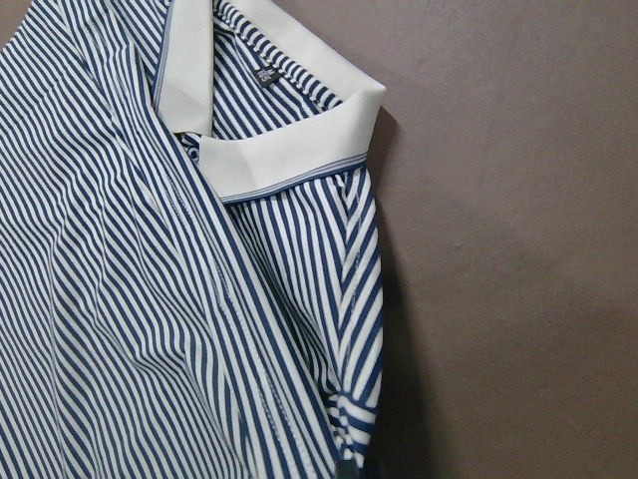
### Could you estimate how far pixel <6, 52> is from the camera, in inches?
14.1

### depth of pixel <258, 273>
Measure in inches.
8.9

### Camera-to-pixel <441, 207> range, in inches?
9.2

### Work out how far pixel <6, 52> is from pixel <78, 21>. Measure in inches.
3.2

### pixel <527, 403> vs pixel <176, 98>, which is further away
pixel <176, 98>

